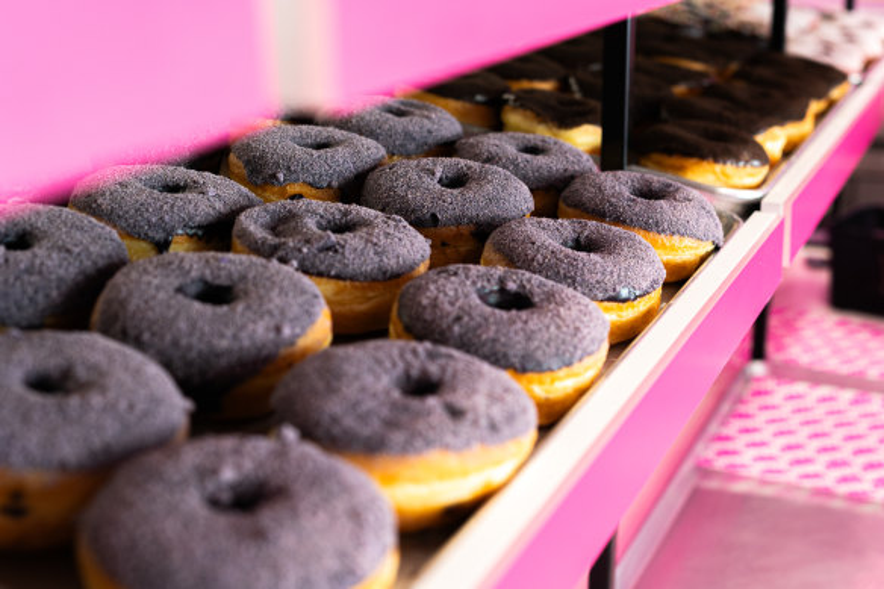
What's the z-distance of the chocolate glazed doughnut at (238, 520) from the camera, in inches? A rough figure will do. 19 inches
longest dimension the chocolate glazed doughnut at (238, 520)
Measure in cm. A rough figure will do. 10 centimetres
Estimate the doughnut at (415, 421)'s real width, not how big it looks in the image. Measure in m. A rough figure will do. 0.09 metres
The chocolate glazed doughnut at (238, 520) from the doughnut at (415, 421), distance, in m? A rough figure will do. 0.08 metres
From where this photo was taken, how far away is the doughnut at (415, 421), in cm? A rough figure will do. 53 centimetres
